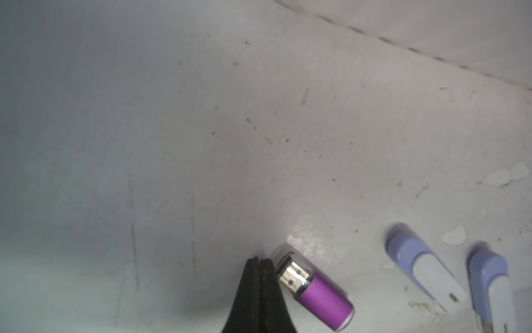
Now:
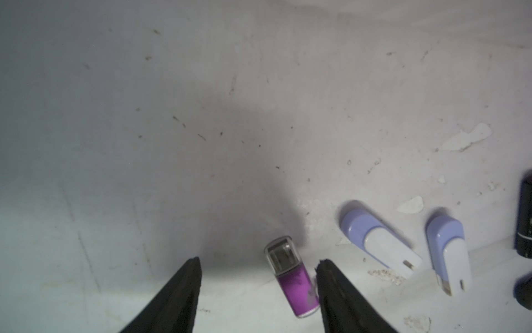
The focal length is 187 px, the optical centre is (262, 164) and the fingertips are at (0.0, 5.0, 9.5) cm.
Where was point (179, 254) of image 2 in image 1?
[226, 258]
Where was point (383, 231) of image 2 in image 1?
[432, 257]
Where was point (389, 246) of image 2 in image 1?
[437, 275]
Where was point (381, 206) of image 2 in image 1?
[426, 233]
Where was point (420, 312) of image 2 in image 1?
out of view
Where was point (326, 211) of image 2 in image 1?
[373, 231]
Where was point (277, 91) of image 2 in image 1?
[342, 108]
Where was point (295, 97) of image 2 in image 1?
[358, 115]
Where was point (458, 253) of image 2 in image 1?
[503, 293]
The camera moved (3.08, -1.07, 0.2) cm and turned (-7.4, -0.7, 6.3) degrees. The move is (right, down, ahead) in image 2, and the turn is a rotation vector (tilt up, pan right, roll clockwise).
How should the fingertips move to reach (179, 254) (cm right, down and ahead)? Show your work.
Match in image 1: (226, 258)
Lens distortion: small
With the camera's turn undone = (226, 258) rotated by (7.4, 0.7, -6.3) degrees = (239, 232)
Disparity in x = 239 − 179 = 60 px
Pixels from centre = 239 − 262 = -23 px
Depth = (focal length × move right − pixels from centre × move ahead) ÷ disparity = (187 × 3.08 − (-23) × 0.2) ÷ 60 = (575.96 − (-4.6)) ÷ 60 = 580.56 ÷ 60 = 9.7 cm
Right of the camera ≈ -4.3 cm
Down from the camera ≈ 4.4 cm
From the fingertips = (right, down, depth) − fingertips = (-4.3, 4.4, 9.7) − (0.0, 5.0, 9.5) = (-4.3, -0.6, 0.2) cm
Would the fingertips close on that exact spot? maybe
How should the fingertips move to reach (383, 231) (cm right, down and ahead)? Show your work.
Match in image 1: (432, 257)
Lens distortion: small
With the camera's turn undone = (432, 257) rotated by (7.4, 0.7, -6.3) degrees = (436, 211)
Disparity in x = 436 − 383 = 53 px
Pixels from centre = 436 − 262 = 174 px
Depth = (focal length × move right − pixels from centre × move ahead) ÷ disparity = (187 × 3.08 − 174 × 0.2) ÷ 53 = (575.96 − 34.8) ÷ 53 = 541.16 ÷ 53 = 10.2 cm
Right of the camera ≈ 6.6 cm
Down from the camera ≈ 3.4 cm
From the fingertips = (right, down, depth) − fingertips = (6.6, 3.4, 10.2) − (0.0, 5.0, 9.5) = (6.6, -1.6, 0.7) cm
Would the fingertips close on that exact spot? no
